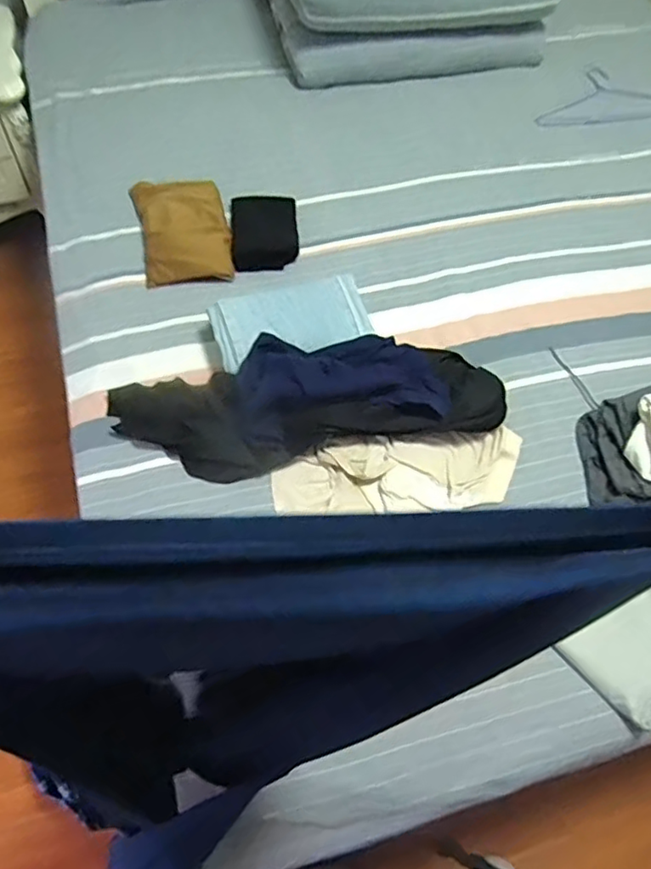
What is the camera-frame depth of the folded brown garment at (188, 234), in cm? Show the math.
Edge pixels: (182, 181), (182, 284)
Real size parallel to the image plane ≈ 20.8 cm
Size in the image = 284 - 181 = 103 px
Focal length ≈ 600 px
Distance = focal length · real size / size in the image = 600 · 20.8 / 103 = 121.2 cm
